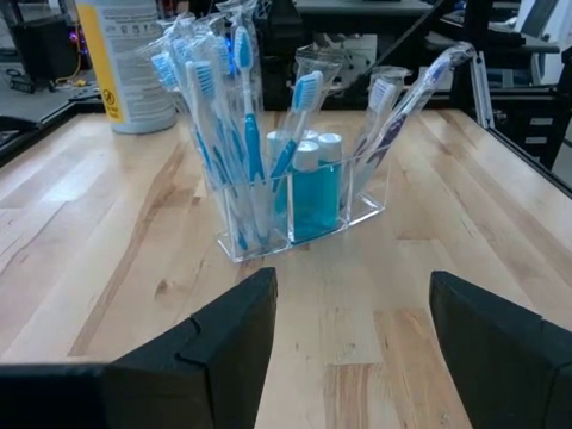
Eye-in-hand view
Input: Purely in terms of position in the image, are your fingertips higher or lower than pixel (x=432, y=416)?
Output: higher
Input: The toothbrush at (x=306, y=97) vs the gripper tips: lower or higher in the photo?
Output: higher
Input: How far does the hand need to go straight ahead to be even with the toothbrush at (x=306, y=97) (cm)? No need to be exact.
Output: 19
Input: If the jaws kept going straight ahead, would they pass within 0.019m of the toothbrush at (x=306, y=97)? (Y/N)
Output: N
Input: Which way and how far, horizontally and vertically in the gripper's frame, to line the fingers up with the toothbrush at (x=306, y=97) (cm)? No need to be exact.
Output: 2 to the left, 4 up
